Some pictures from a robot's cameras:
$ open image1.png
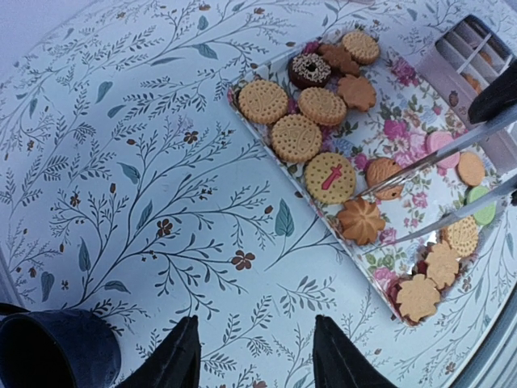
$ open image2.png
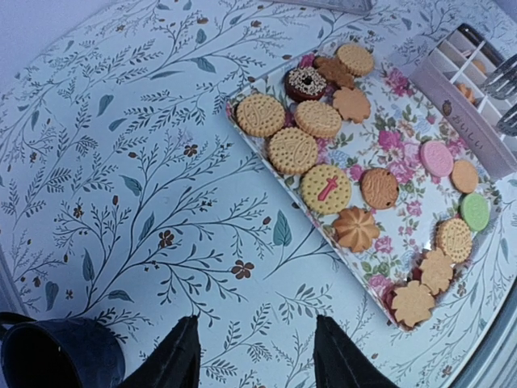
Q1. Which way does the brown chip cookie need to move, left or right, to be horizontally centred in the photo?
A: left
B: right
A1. A

